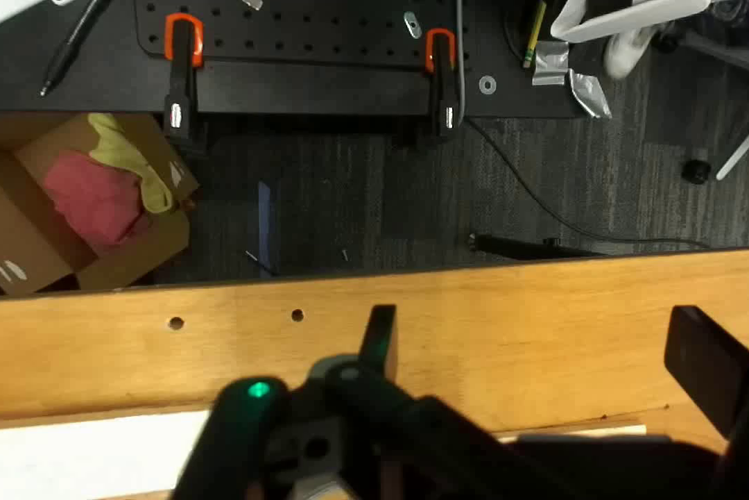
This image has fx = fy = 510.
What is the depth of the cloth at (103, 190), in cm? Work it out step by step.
True size ≈ 15.2 cm
Edge pixels: (67, 221), (125, 172)
Apparent size = √((125 - 67)² + (221 - 172)²) = 76 px
Distance from the camera = focal length · true size / apparent size = 510 · 15.2 / 76 = 102.0 cm
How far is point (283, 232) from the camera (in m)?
1.299
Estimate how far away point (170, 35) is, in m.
0.427
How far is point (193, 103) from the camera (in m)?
0.438
